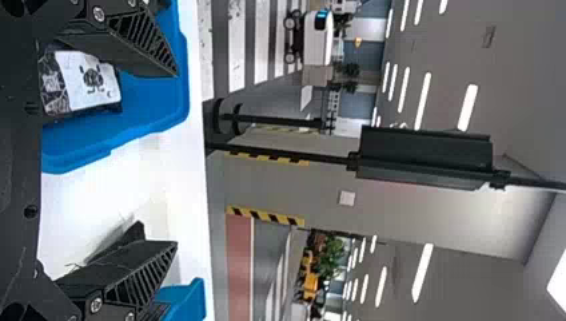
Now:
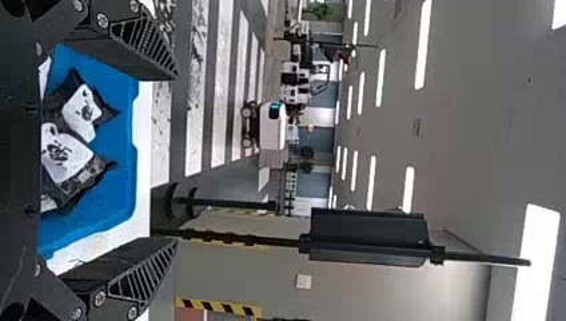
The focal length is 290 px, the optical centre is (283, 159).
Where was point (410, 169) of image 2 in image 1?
[472, 87]
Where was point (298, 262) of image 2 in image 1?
[342, 180]
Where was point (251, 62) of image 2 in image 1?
out of view
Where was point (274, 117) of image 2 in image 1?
[320, 27]
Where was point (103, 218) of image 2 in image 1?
[158, 118]
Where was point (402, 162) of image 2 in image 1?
[463, 80]
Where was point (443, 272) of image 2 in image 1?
[497, 196]
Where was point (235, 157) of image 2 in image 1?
[278, 73]
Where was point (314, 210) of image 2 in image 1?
[364, 127]
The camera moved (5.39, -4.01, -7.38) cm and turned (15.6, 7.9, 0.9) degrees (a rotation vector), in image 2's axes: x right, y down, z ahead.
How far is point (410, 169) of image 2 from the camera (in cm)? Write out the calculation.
Match in image 1: (472, 87)
Lens distortion: small
Without the rotation = (472, 87) rotated by (-15.6, -7.9, -0.9) degrees = (415, 167)
Disparity in x = 415 − 410 = 5 px, too small to triangulate
Estimated depth ≈ 432.3 cm
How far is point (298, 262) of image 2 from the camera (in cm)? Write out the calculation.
Match in image 1: (342, 180)
Lens distortion: small
Without the rotation = (342, 180) rotated by (-15.6, -7.9, -0.9) degrees = (304, 261)
Disparity in x = 304 − 298 = 6 px, too small to triangulate
Estimated depth ≈ 249.2 cm
